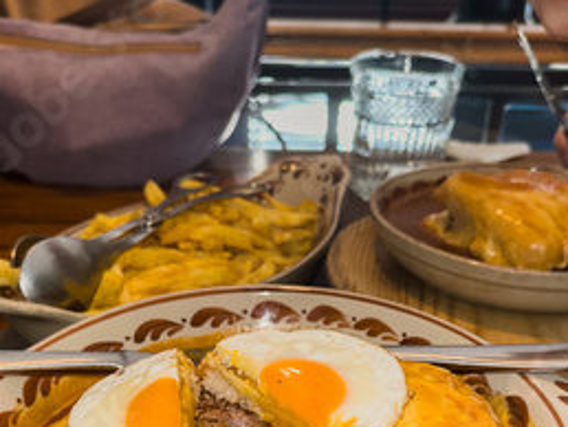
If I'm looking through this camera, how far away is the bowl of fries?
=> About 55.3 cm
how far away is the spoon seen at (91, 258) from the bowl of fries seen at (188, 249)
=> About 5.0 cm
If I'm looking through this camera, how far away is the fried egg seen at (320, 381)?
=> About 39.9 cm
